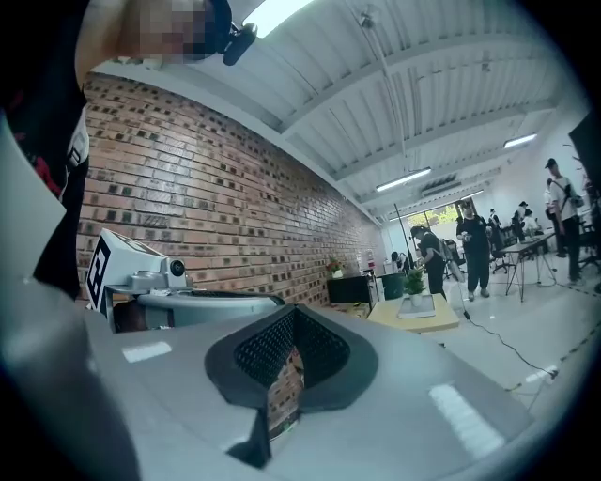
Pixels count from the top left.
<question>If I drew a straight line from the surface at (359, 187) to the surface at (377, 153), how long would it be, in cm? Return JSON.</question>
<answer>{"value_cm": 129.5}</answer>
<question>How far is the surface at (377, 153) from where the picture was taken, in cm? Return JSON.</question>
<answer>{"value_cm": 214.4}</answer>
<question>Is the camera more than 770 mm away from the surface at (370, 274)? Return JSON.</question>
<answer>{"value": true}</answer>
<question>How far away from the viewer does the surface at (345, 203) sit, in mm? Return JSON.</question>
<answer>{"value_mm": 2642}</answer>
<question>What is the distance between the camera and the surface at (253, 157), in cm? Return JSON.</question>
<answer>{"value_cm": 104.4}</answer>
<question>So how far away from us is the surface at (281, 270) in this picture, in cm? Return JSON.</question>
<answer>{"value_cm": 99.1}</answer>
